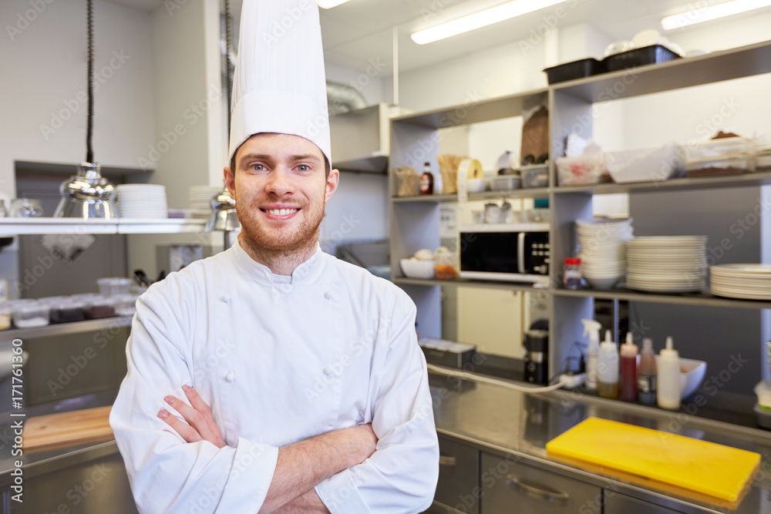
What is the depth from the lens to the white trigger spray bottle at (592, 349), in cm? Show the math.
Edge pixels: (590, 319), (595, 389)
Physical size across the line of sight ≈ 29.0 cm
Size in pixels = sqrt((595 - 590)^2 + (389 - 319)^2) = 70 px
Focal length ≈ 520 px
Distance from the camera = focal length * physical size / size in pixels = 520 * 29.0 / 70 = 215.4 cm
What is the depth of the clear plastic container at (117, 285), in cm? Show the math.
Edge pixels: (98, 287), (132, 284)
Physical size across the line of sight ≈ 14.5 cm
Size in pixels = sqrt((132 - 98)^2 + (287 - 284)^2) = 34 px
Distance from the camera = focal length * physical size / size in pixels = 520 * 14.5 / 34 = 221.8 cm
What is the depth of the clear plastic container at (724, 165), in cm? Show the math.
Edge pixels: (685, 168), (754, 163)
Physical size across the line of sight ≈ 23.1 cm
Size in pixels = sqrt((754 - 685)^2 + (168 - 163)^2) = 69 px
Distance from the camera = focal length * physical size / size in pixels = 520 * 23.1 / 69 = 174.1 cm
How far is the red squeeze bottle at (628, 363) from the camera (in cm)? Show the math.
Edge pixels: (628, 332), (628, 401)
Physical size across the line of sight ≈ 26.8 cm
Size in pixels = 401 - 332 = 69 px
Distance from the camera = focal length * physical size / size in pixels = 520 * 26.8 / 69 = 202.0 cm
